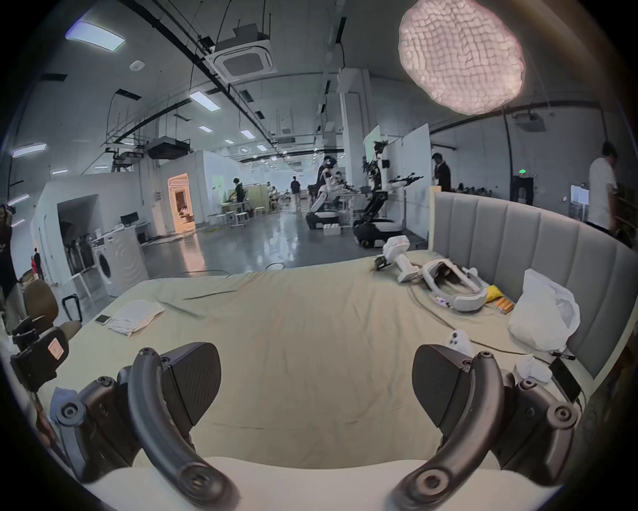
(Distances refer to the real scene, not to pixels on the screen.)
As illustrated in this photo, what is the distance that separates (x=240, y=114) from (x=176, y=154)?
264.2 centimetres

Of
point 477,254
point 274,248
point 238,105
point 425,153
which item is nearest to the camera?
point 477,254

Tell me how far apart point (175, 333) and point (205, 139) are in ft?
25.081

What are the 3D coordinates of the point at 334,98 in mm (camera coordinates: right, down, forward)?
(505, -5276, 4912)

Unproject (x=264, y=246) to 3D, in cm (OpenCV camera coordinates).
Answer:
(-94.8, -16.5, 317.3)

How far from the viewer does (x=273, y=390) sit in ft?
1.073

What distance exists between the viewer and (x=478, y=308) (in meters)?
0.469

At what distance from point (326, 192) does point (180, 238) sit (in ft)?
14.889

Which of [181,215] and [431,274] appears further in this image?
[181,215]

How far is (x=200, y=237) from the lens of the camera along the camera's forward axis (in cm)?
449.6

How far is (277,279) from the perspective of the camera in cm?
83.7

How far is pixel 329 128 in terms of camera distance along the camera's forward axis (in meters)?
5.836

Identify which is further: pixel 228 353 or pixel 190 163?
pixel 190 163

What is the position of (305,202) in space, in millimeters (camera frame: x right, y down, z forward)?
(-480, -1832, 6338)

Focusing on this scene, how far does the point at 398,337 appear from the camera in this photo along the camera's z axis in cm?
44.5

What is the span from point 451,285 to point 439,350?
711 mm

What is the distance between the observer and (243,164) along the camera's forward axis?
613.0cm

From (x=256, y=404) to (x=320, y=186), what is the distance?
12.719 feet

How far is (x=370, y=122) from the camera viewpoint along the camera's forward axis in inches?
186.22

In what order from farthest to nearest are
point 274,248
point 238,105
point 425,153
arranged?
point 238,105, point 274,248, point 425,153

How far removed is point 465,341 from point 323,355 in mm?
354

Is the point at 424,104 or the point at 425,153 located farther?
the point at 424,104

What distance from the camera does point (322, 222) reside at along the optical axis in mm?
3766
